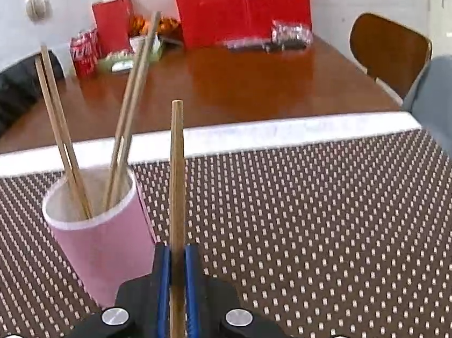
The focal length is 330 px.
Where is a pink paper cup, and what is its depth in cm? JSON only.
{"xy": [108, 250], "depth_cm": 23.8}
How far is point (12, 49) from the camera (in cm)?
121.3
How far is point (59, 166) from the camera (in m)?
0.510
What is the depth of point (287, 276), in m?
0.274
